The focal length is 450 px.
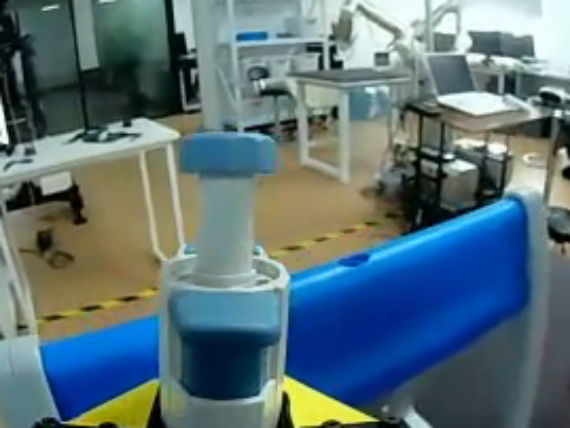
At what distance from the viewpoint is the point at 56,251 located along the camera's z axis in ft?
7.774

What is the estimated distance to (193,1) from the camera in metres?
4.559

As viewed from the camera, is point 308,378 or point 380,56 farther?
point 380,56

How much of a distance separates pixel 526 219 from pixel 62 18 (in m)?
5.661

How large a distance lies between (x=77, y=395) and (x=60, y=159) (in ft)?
4.965

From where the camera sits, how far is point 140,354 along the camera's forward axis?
14.8 centimetres

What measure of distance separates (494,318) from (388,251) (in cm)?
9.5

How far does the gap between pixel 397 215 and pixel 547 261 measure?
2538mm

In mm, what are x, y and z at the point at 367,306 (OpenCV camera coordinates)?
(36, 39, 189)

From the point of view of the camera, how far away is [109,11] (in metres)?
4.875

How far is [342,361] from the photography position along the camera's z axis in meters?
0.185

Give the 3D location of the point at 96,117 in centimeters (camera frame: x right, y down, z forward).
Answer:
(-234.0, -122.6, 520.4)

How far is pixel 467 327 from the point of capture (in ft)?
0.734

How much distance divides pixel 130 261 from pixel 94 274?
20.8 cm

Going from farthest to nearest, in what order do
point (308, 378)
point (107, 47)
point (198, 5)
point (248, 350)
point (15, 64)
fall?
point (107, 47) > point (198, 5) > point (15, 64) > point (308, 378) > point (248, 350)

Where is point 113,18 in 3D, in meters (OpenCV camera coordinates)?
(-2.067, -2.469, 4.929)

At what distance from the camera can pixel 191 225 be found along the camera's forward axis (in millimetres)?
2659

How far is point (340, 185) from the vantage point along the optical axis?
323.3 centimetres

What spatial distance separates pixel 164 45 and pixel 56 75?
4.765 feet

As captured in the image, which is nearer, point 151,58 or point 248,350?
point 248,350

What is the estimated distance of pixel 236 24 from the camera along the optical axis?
4364 millimetres

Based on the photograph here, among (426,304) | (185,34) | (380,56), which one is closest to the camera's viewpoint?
(426,304)

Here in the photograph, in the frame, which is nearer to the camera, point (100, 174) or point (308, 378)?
point (308, 378)
